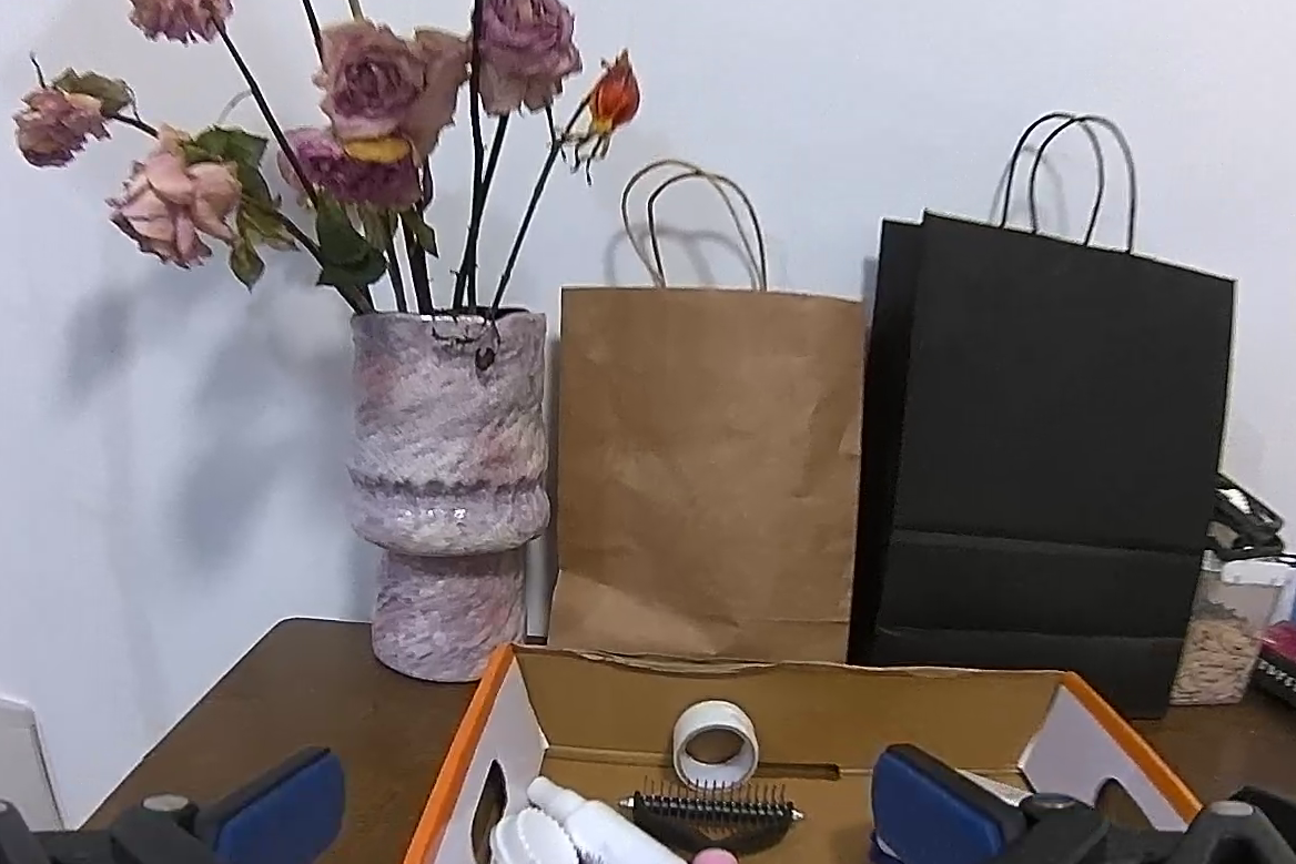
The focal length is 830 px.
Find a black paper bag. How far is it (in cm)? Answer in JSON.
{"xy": [1046, 473], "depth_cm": 47.7}
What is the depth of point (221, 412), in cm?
60.9
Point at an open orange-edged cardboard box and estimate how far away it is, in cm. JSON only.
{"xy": [437, 806], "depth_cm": 28.9}
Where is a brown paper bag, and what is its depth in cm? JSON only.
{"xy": [705, 473], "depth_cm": 53.5}
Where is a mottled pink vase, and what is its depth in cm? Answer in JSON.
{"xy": [449, 485], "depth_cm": 48.2}
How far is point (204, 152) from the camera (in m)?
0.37
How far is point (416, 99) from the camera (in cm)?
35.1
